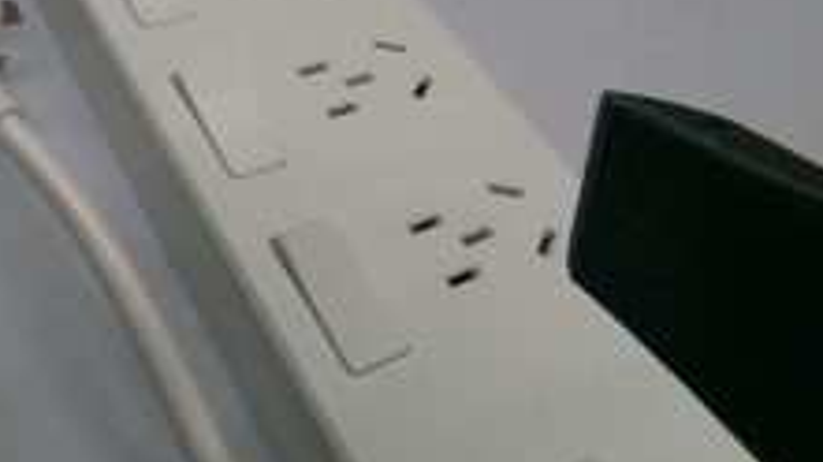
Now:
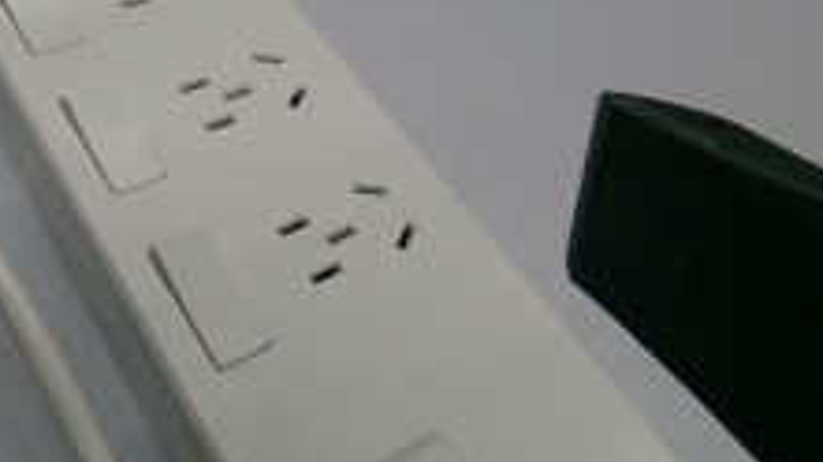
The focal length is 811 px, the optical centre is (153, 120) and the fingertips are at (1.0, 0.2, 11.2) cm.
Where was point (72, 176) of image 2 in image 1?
[187, 157]
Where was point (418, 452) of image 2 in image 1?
out of view
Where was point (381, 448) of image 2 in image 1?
out of view
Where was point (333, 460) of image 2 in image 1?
out of view
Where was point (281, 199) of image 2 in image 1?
[411, 194]
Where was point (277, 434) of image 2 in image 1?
[419, 449]
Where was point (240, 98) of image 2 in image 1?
[361, 85]
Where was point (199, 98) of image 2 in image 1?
[318, 83]
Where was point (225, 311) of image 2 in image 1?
[356, 311]
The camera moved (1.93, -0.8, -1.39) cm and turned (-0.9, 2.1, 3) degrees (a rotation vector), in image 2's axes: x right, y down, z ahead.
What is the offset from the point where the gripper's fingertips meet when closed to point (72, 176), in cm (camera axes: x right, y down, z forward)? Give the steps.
Same point in image 1: (187, 157)
Lens distortion: small
Corrected for the turn = (187, 157) rotated by (0.9, -2.1, -3) degrees = (159, 143)
Disparity in x = 159 − 72 = 87 px
Pixels from centre = 159 − 153 = 6 px
Depth = (focal length × move right − pixels from centre × move ahead) ÷ disparity = (811 × 1.93 − 6 × (-1.39)) ÷ 87 = (1565.23 − (-8.34)) ÷ 87 = 1573.57 ÷ 87 = 18.1 cm
Right of the camera = (x − centre x) × depth ÷ focal length = (72 − 153) × 18.1 ÷ 811 = -1.8 cm
Down from the camera = (y − centre y) × depth ÷ focal length = (176 − 120) × 18.1 ÷ 811 = 1.2 cm
From the fingertips = (right, down, depth) − fingertips = (-1.8, 1.2, 18.1) − (1.0, 0.2, 11.2) = (-2.8, 1.0, 6.9) cm
Is that point where the fingertips would close? no
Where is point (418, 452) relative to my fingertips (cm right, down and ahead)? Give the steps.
Same point in image 1: out of view, so can't triangulate
Estimated depth ≈ 15.3 cm
Right of the camera = (x − centre x) × depth ÷ focal length = (418 − 153) × 15.3 ÷ 811 = 5.0 cm
Down from the camera = (y − centre y) × depth ÷ focal length = (452 − 120) × 15.3 ÷ 811 = 6.3 cm
From the fingertips = (right, down, depth) − fingertips = (5.0, 6.3, 15.3) − (1.0, 0.2, 11.2) = (4.0, 6.1, 4.1) cm
Is that point where the fingertips would close? no
